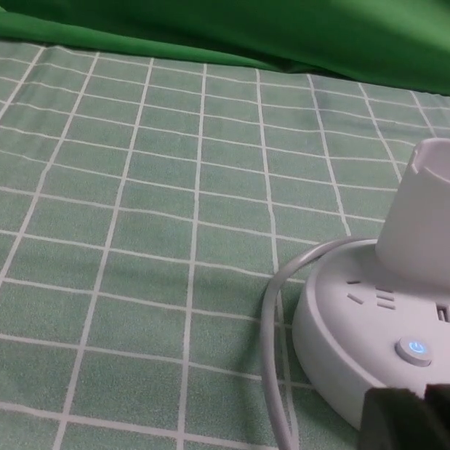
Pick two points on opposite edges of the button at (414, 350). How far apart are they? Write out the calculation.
Real size ≈ 1.5 cm
Edges: (395, 344), (430, 356)
Apparent size = sqrt((430 - 395)^2 + (356 - 344)^2) = 37 px
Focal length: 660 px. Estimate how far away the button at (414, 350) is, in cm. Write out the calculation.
Depth = focal length * real size / apparent size = 660 * 1.5 / 37 = 26.8 cm
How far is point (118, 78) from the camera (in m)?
0.55
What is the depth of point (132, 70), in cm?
57.2
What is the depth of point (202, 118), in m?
0.51
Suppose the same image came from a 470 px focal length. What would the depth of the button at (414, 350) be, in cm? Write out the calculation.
Depth = focal length * real size / apparent size = 470 * 1.5 / 37 = 19.1 cm
